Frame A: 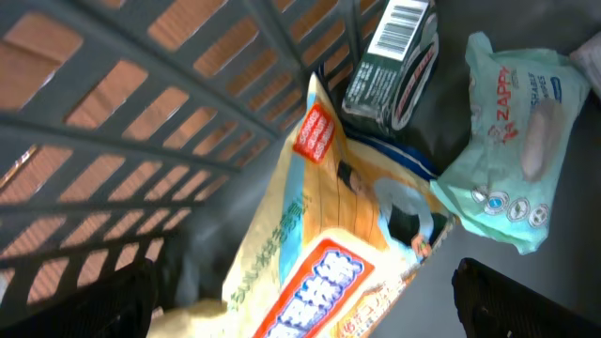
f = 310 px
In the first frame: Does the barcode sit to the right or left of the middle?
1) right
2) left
1
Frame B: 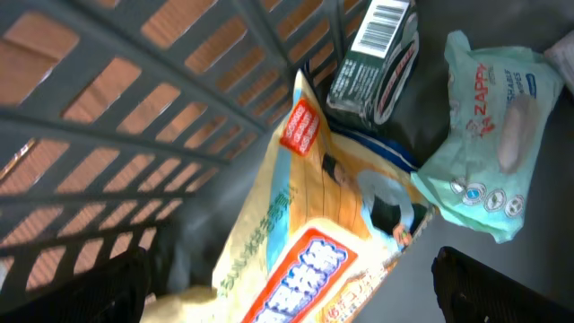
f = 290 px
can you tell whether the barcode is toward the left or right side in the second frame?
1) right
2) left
1
